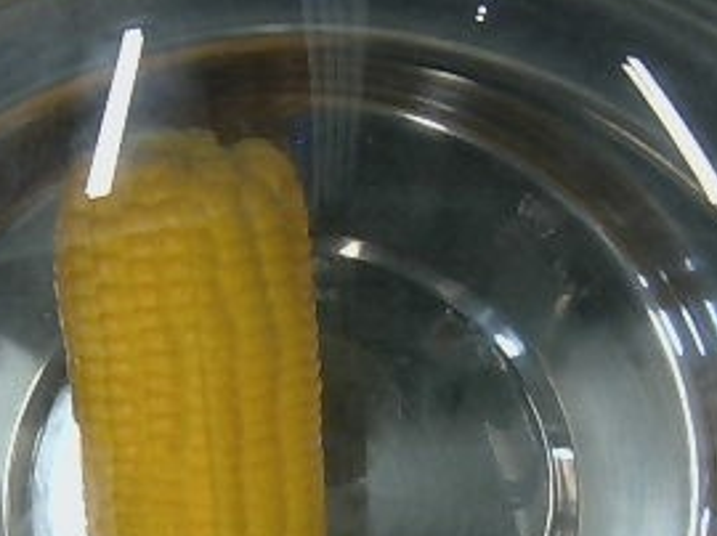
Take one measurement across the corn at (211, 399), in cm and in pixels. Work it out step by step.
Actual size ≈ 4.6 cm
Edges: (79, 416), (316, 386)
Size in pixels = √((316 - 79)² + (416 - 386)²) = 239 px
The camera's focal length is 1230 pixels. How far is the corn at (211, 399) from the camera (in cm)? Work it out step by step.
Distance = focal length × actual size / size in pixels = 1230 × 4.6 / 239 = 23.7 cm
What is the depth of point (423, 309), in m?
0.29
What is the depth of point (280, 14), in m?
0.19
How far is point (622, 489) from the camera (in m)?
0.29
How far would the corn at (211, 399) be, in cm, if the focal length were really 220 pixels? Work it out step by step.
Distance = focal length × actual size / size in pixels = 220 × 4.6 / 239 = 4.2 cm
